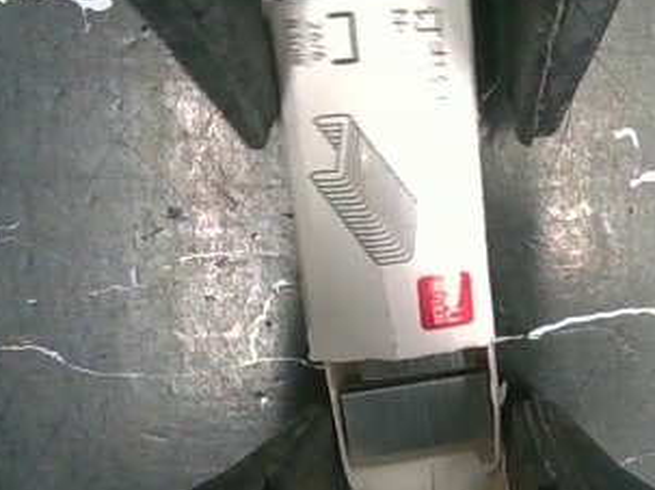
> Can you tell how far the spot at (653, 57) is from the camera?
5.4 in
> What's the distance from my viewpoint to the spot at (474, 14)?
5.5 in
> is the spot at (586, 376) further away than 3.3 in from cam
yes
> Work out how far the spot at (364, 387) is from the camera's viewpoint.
5.6 in
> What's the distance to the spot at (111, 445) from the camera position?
6.2 in
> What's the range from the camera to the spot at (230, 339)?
6.0 in
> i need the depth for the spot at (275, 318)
5.9 in
